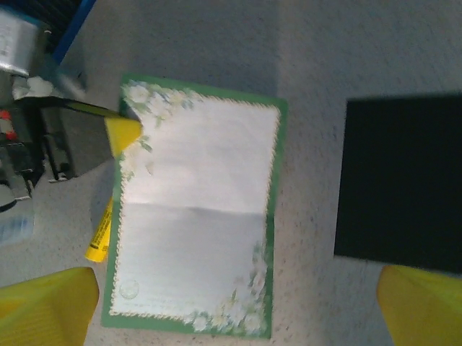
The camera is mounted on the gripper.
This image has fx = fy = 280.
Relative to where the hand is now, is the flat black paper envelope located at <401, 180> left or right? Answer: right
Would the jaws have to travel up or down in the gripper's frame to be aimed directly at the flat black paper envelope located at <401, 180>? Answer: down
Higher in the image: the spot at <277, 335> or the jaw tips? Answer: the jaw tips
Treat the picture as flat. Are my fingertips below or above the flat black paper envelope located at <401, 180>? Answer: below
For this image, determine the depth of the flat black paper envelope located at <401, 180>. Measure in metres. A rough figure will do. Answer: 0.27
